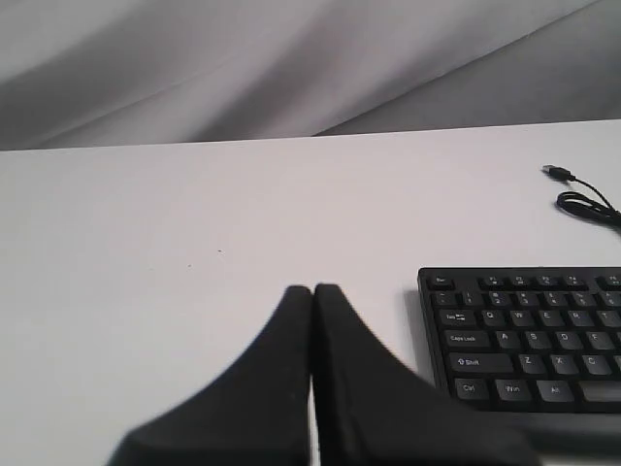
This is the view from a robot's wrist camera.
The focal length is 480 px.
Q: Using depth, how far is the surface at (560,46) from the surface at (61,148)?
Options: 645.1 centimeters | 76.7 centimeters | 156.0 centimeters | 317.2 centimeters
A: 76.7 centimeters
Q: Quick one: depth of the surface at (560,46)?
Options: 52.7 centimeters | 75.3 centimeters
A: 75.3 centimeters
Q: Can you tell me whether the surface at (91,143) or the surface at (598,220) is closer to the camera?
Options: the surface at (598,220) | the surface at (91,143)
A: the surface at (598,220)
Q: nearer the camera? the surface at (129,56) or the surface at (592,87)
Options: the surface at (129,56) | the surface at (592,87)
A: the surface at (129,56)
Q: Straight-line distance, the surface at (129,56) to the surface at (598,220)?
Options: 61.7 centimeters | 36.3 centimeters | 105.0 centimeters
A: 61.7 centimeters
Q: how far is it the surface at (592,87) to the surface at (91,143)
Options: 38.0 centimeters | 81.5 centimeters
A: 81.5 centimeters
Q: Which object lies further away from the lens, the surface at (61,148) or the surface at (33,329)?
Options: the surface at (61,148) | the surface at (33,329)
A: the surface at (61,148)
